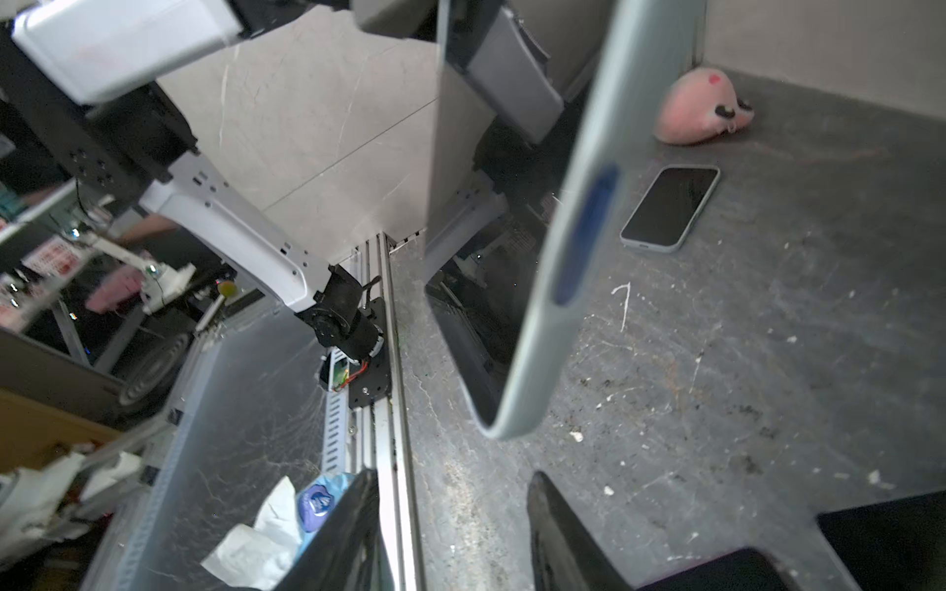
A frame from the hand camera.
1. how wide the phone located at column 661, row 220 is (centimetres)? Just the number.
7.7
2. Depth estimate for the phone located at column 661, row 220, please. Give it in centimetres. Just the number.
44.4
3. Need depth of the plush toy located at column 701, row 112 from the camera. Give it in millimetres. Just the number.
463
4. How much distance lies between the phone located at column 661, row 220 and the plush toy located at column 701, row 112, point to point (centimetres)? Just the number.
16.2
